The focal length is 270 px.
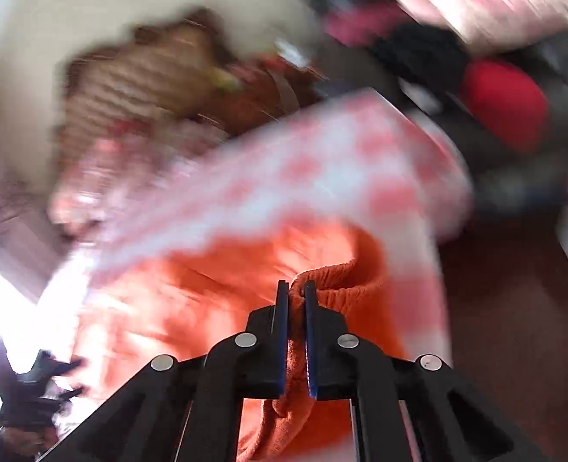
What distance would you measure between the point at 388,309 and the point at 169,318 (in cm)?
25.9

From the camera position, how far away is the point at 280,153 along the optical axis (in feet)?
1.49

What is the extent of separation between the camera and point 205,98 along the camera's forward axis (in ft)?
4.69

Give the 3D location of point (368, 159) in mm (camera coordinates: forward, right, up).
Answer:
(332, 112, 95)

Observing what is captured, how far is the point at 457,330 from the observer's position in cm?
62.8

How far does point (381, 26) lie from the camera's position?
66.7 centimetres

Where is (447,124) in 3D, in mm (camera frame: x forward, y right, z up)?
(504, 385, 250)

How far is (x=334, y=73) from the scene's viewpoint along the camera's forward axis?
65.0cm

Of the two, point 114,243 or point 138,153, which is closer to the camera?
point 114,243

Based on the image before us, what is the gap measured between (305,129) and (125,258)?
1.606 feet

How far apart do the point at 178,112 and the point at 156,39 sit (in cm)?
52.7

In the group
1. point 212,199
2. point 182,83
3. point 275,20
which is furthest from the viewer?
point 182,83

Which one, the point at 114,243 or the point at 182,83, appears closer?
the point at 114,243

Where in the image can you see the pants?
[336,278]

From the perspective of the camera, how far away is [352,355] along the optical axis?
70 mm

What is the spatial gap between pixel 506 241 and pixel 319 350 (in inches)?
37.92

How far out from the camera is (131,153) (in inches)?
45.74

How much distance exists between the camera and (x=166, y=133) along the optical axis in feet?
4.68
